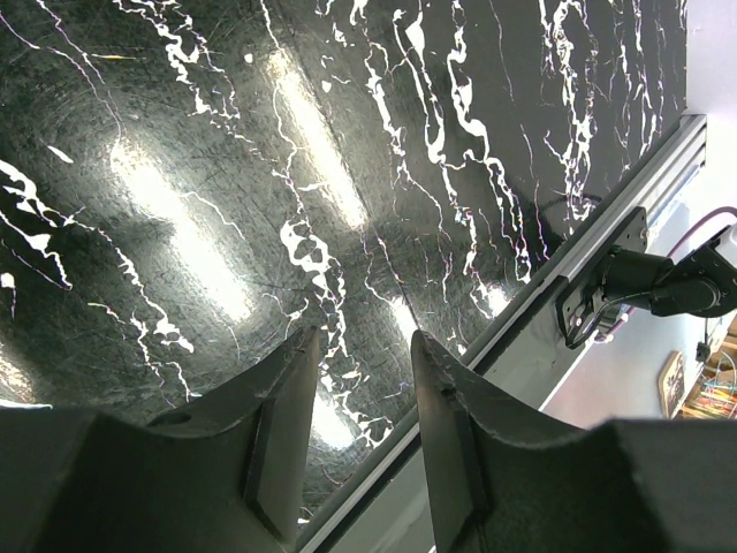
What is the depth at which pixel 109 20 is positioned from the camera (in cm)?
19.4

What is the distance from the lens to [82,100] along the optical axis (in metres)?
0.20

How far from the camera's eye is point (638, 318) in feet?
2.14

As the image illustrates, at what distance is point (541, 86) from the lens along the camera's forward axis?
39.1cm

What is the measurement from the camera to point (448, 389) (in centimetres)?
9.2

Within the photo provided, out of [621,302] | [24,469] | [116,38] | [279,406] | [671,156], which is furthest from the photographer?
[671,156]

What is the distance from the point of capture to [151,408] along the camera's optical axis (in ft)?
0.80

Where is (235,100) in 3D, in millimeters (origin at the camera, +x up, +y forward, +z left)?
(95, 235, 71)

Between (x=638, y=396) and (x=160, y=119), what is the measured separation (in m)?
0.79

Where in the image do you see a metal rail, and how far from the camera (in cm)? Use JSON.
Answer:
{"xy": [599, 229], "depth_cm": 51.5}

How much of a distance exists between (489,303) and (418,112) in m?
0.19

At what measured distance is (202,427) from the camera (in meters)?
0.07

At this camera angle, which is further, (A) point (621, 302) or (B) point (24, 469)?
(A) point (621, 302)

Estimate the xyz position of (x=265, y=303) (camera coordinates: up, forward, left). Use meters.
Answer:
(-0.014, 0.273, 0.064)

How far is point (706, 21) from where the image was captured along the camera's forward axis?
1.835 feet

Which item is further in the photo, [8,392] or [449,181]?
[449,181]

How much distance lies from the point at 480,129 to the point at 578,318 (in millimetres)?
265

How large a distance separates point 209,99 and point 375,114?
10.9 cm
